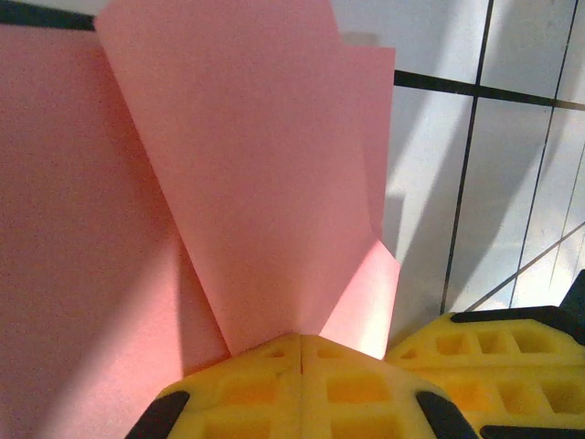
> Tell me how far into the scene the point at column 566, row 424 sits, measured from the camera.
Approx. 89 mm.
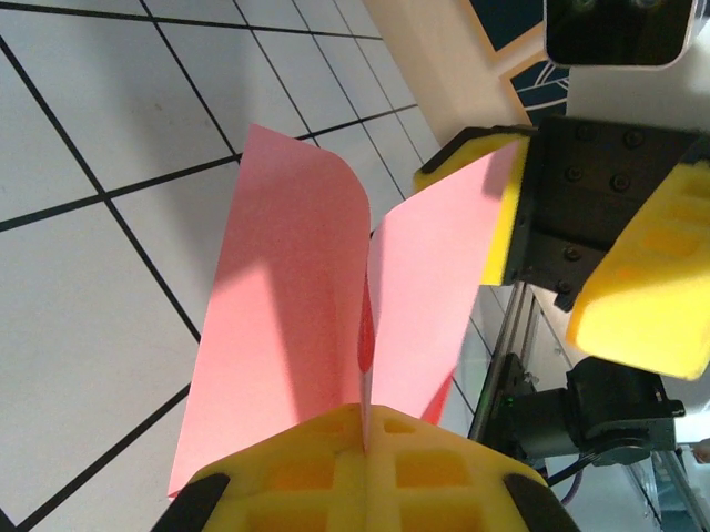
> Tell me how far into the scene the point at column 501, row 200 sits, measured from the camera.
Approx. 150 mm.
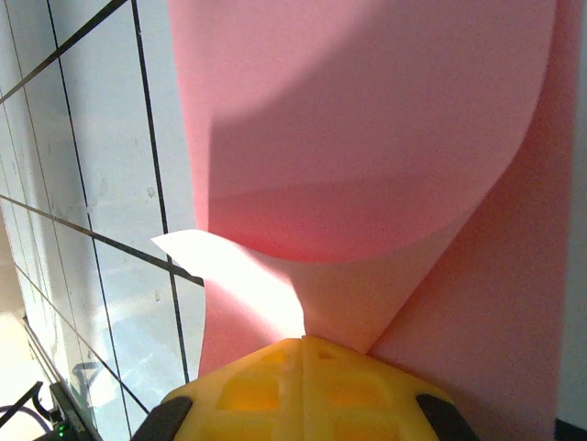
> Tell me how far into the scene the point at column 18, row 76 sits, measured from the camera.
Approx. 267 mm.
